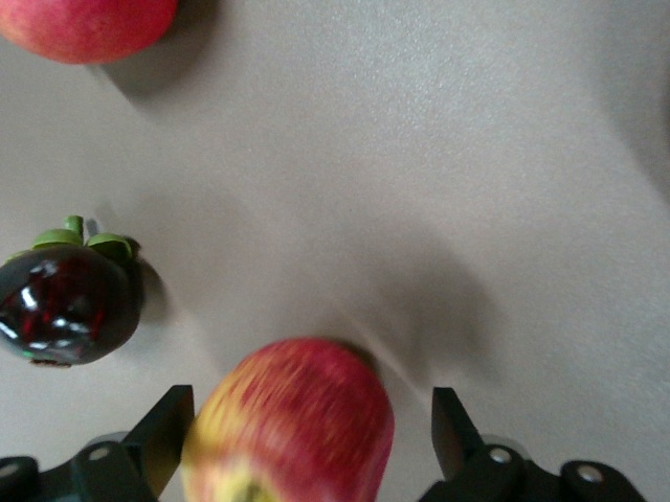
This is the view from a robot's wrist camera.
Farther one, the surface at [584, 214] or the surface at [17, 121]? the surface at [17, 121]
Farther one, the surface at [195, 365] or the surface at [489, 245]? the surface at [195, 365]
Farther one, the surface at [121, 371] or the surface at [563, 43]? the surface at [121, 371]
What's the length of the vector from the surface at [17, 121] to the surface at [584, 214]? [inches] A rough figure will do. Spell it out. eleven inches
